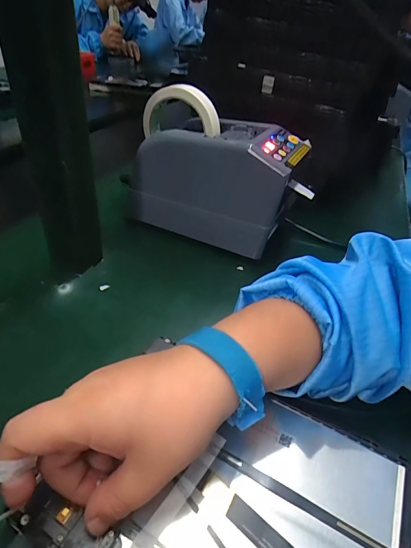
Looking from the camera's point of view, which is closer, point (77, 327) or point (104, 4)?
point (77, 327)

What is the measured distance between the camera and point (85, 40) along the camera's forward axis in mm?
1532

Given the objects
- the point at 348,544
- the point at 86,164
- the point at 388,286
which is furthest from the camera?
the point at 86,164

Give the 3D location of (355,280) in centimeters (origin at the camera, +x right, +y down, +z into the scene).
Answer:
(10.2, 0.4, 23.8)

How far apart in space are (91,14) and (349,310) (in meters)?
1.89

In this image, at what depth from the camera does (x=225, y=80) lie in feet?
1.70

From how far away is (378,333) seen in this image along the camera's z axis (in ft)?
0.76

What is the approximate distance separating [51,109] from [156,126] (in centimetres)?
19.3

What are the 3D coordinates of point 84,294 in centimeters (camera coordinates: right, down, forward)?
(-12.3, 2.1, 35.6)

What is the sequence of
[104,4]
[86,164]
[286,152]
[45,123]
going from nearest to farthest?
[45,123]
[86,164]
[286,152]
[104,4]

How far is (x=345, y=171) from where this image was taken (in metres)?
0.90

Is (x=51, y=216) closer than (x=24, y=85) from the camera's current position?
No

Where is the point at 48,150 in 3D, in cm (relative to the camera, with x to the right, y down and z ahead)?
(-13.4, -10.5, 29.9)

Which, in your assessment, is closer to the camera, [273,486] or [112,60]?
[273,486]

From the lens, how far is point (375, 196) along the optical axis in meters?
1.01

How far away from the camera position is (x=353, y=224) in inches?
44.13

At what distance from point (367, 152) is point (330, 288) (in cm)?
74.1

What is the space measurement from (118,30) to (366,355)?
6.052 ft

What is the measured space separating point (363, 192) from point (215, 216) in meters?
0.74

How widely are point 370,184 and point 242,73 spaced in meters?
0.62

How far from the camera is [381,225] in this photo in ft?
3.83

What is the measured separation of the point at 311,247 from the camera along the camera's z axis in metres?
0.50

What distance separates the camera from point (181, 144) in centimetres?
38.6
